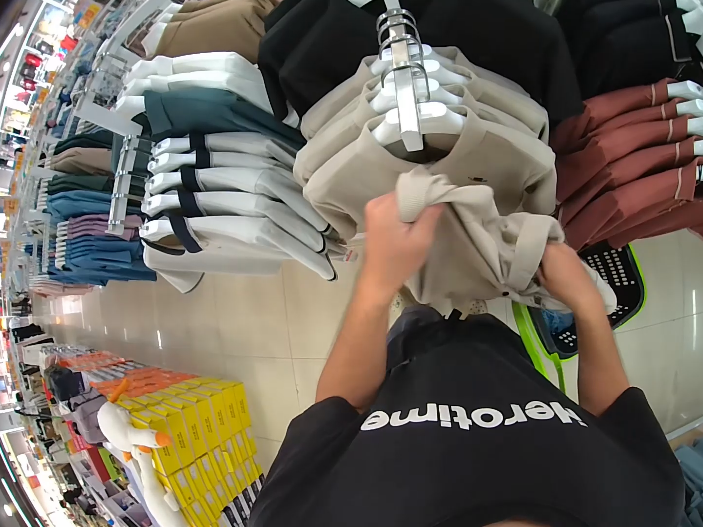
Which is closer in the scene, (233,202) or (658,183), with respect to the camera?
(658,183)

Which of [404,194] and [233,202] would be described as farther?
[233,202]

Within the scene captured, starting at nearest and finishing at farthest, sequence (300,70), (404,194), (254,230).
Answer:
1. (404,194)
2. (300,70)
3. (254,230)

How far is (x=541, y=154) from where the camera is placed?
38.7 centimetres

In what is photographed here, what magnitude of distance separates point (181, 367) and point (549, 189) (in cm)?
275.5

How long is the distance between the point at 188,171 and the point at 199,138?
0.074 meters

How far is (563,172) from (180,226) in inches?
30.11

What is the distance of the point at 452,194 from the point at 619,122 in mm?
411

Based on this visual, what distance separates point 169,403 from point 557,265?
186.3 centimetres

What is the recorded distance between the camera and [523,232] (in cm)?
33.3

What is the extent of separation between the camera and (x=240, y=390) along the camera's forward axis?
70.90 inches

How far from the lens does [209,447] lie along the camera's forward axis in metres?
1.374

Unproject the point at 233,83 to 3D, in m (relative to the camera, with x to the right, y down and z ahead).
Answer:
(-0.241, -0.345, 0.472)

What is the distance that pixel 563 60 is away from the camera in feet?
0.946

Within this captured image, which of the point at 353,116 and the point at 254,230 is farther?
the point at 254,230

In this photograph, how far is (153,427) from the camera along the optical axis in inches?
41.37

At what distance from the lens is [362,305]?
1.073 feet

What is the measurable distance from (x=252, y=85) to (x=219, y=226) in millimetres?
288

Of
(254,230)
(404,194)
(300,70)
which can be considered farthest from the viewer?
(254,230)

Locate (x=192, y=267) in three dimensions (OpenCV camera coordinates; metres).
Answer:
(-0.433, 0.008, 0.728)

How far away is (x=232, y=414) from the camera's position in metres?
1.661

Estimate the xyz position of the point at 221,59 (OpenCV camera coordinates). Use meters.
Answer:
(-0.272, -0.398, 0.447)

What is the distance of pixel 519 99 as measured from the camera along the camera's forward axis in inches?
14.85
